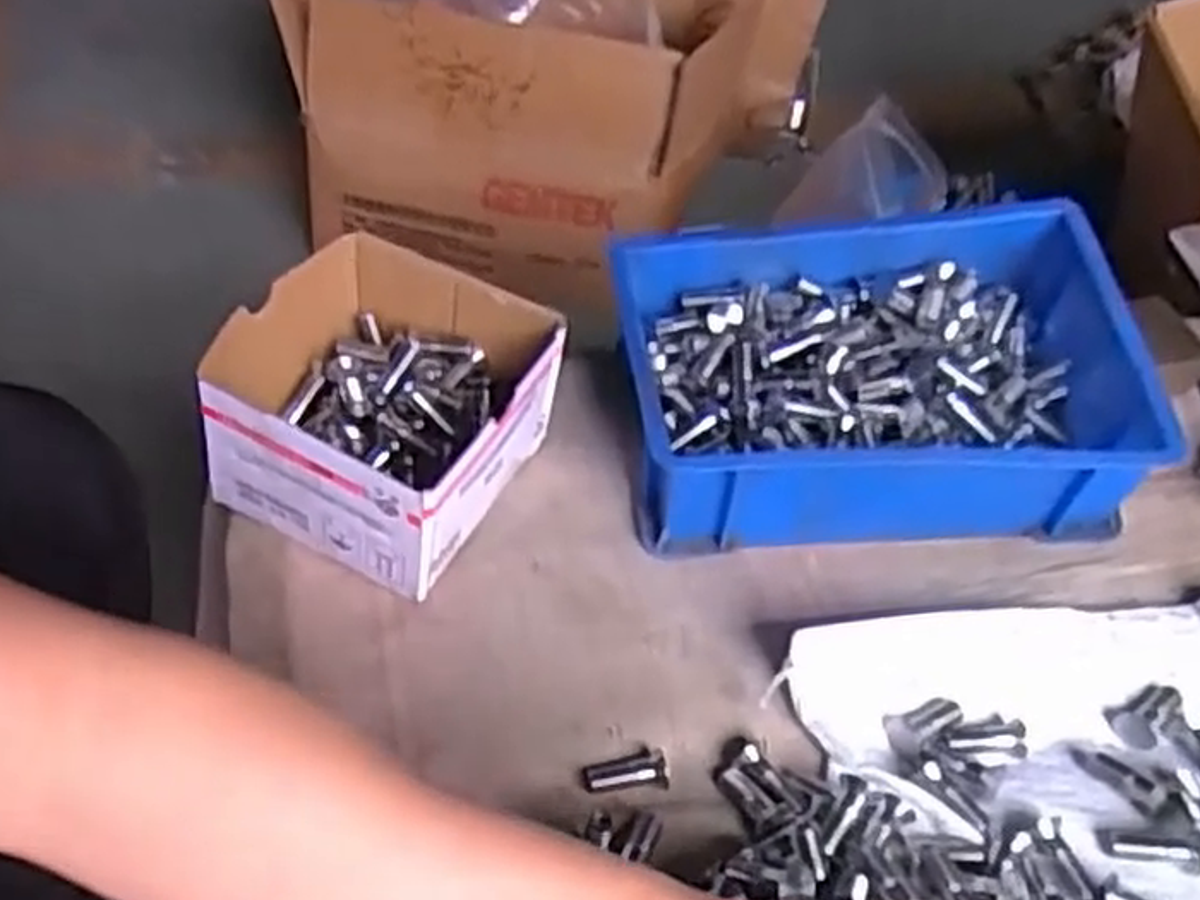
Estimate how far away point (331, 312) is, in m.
0.572
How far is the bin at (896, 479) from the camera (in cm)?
62.2
